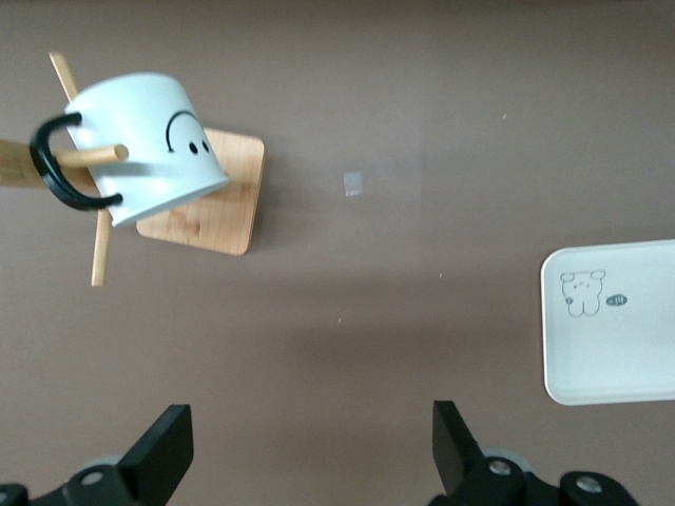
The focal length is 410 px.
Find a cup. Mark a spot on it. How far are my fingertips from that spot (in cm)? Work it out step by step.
Where the fingertips would meet: at (315, 412), depth ≈ 16.4 cm
Cup: at (139, 111), depth ≈ 28.2 cm
Forward = object depth − fingertip depth = 28.2 − 16.4 = 11.8 cm
Right of the fingertips ≈ -12.9 cm
Down from the fingertips ≈ -16.4 cm
Distance = √(forward² + right² + down²) = √(11.8² + (-12.9)² + (-16.4)²) = 24.0 cm
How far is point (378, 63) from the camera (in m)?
0.533
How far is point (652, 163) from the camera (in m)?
0.527
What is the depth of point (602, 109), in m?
0.524
